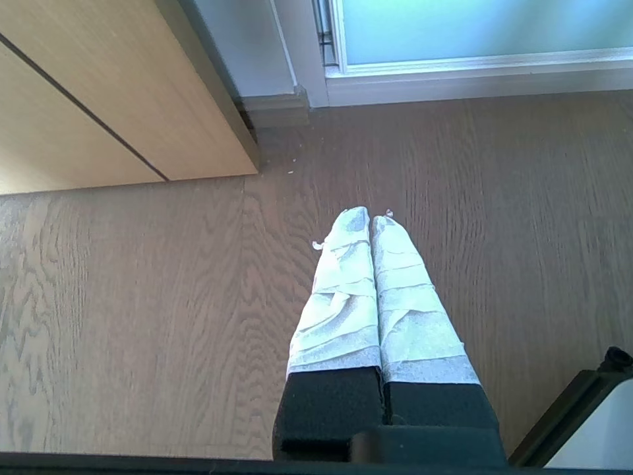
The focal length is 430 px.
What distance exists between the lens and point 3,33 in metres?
0.41

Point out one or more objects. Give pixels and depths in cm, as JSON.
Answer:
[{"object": "tan wood panel", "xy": [35, 98], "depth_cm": 50.7}]

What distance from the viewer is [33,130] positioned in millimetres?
576

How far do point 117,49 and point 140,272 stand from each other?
0.40 metres

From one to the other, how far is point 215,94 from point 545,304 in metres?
0.57

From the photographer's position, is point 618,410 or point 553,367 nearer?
point 618,410

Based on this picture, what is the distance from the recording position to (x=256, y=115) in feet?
2.47

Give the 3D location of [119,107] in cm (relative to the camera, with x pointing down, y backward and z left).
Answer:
(-15.8, -53.2, 24.0)

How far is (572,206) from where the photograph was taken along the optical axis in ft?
2.27

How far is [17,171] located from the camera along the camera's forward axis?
69.5 centimetres

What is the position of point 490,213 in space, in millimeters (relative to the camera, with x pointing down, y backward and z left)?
(-39, -703, -287)

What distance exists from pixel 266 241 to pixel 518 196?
42.6 cm

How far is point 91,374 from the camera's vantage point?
2.303 ft

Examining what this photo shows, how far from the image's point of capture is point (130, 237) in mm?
753

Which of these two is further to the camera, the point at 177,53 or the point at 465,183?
the point at 465,183

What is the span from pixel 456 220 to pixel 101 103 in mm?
537

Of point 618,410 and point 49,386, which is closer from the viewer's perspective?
point 618,410

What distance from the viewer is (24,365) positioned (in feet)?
2.36
